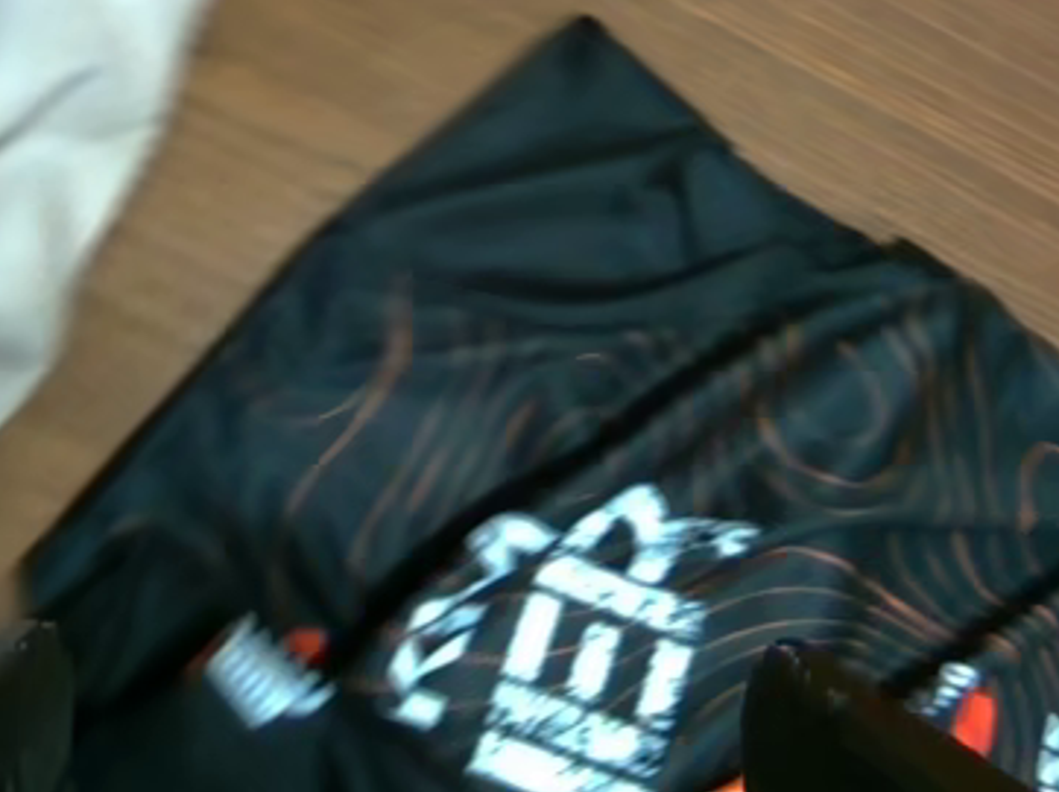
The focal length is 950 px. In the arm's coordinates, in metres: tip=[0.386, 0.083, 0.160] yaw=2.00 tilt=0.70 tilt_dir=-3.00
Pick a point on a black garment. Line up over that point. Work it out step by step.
Black garment: pixel (609, 428)
Spot straight below the gripper: (268, 590)
Gap right in the picture ≈ 0.100 m
Gap up in the picture ≈ 0.047 m
Picture right, in the arm's axes = (cos(yaw), sin(yaw)) = (cos(2.00), sin(2.00)) = (-0.416, 0.909)
Picture up, in the arm's axes = (-sin(yaw), cos(yaw)) = (-0.909, -0.416)
Move = gap right × picture right + gap up × picture up = 0.100 × (-0.416, 0.909) + 0.047 × (-0.909, -0.416) = (-0.084, 0.071) m
Goal = tip + move = (0.386, 0.083) + (-0.084, 0.071) = (0.302, 0.154) m
Distance to move = √((-0.084)² + 0.071²) = 0.110 m
Lined up before moving (within 0.02 m)? 0.110 ≥ 0.02, so no
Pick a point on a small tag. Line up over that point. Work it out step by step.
Small tag: pixel (267, 685)
Spot straight below the gripper: (268, 590)
Gap right in the picture ≈ 0.001 m
Gap up in the picture ≈ -0.025 m
Picture right, in the arm's axes = (cos(yaw), sin(yaw)) = (cos(2.00), sin(2.00)) = (-0.416, 0.909)
Picture up, in the arm's axes = (-sin(yaw), cos(yaw)) = (-0.909, -0.416)
Move = gap right × picture right + gap up × picture up = 0.001 × (-0.416, 0.909) + (-0.025) × (-0.909, -0.416) = (0.022, 0.011) m
Goal = tip + move = (0.386, 0.083) + (0.022, 0.011) = (0.408, 0.094) m
Distance to move = √(0.022² + 0.011²) = 0.025 m
Lined up before moving (within 0.02 m)? 0.025 ≥ 0.02, so no
